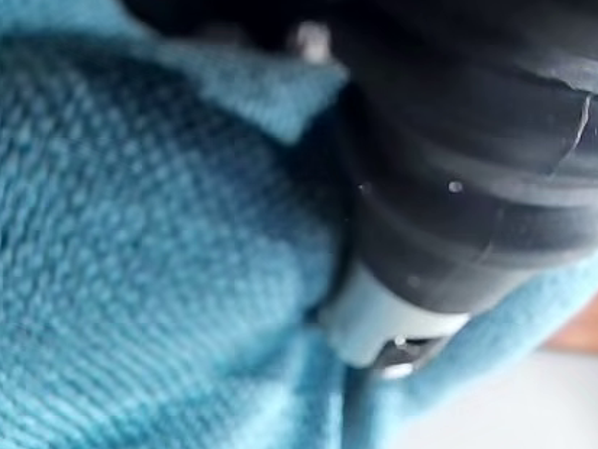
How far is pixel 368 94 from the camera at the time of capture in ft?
0.211

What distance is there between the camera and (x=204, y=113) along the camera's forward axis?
0.233 feet

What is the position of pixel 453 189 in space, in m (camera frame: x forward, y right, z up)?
(0.063, 0.022, 0.005)

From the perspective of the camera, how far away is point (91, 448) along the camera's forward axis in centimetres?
7.3

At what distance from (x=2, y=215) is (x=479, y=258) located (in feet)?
0.219

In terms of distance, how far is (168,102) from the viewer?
2.81 inches

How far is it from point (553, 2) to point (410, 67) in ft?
0.058

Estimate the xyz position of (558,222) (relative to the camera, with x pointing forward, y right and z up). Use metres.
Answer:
(0.061, 0.037, 0.000)

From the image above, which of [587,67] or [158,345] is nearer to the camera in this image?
[587,67]

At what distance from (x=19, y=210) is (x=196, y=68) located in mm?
32

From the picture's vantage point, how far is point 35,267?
6.8 centimetres

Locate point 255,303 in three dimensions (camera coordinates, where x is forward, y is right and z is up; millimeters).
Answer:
(70, -7, -12)

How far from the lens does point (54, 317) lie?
2.74 inches

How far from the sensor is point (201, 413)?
0.076 metres

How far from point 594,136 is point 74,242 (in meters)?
0.072

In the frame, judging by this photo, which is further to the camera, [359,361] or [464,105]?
[359,361]

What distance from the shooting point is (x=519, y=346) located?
0.094 meters

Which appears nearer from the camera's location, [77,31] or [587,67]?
[587,67]

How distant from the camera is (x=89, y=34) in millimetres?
76
